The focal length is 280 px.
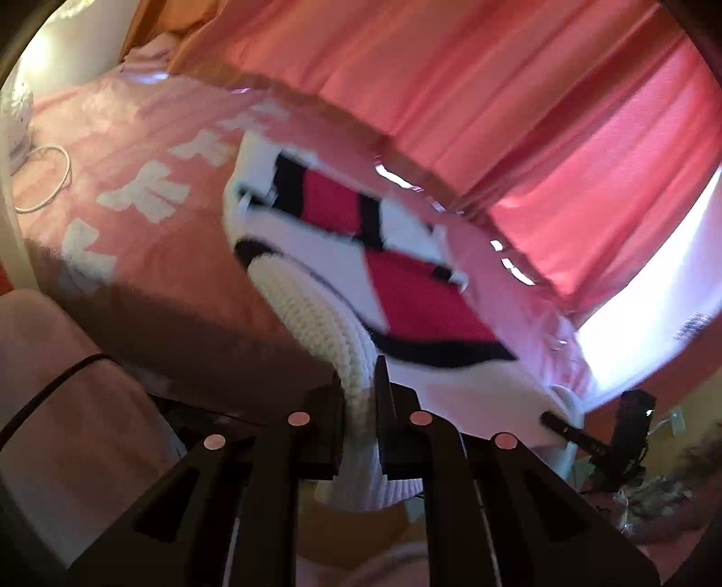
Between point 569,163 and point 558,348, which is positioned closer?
point 569,163

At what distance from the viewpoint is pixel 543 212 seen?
790 mm

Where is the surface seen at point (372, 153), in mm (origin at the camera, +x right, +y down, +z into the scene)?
(27, -396, 705)

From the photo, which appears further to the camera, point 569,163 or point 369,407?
point 569,163

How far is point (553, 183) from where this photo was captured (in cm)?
70.3

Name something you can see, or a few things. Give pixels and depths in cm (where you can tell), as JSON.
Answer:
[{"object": "pink bedspread", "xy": [149, 235], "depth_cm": 21.7}, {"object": "knitted sweater", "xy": [420, 298]}]

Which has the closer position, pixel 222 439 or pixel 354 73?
pixel 222 439

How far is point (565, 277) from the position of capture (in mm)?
938

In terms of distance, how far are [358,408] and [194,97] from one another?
0.621 meters

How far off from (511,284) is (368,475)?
932 mm

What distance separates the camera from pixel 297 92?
0.533 m

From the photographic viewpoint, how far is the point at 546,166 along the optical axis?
2.148 ft

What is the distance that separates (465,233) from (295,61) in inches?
27.02

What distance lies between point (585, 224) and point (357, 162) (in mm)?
851

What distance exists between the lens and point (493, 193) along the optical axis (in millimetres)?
771

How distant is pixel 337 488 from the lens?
86mm

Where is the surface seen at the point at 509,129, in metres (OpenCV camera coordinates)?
(0.393, -0.444, 0.569)

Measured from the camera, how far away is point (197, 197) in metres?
0.280
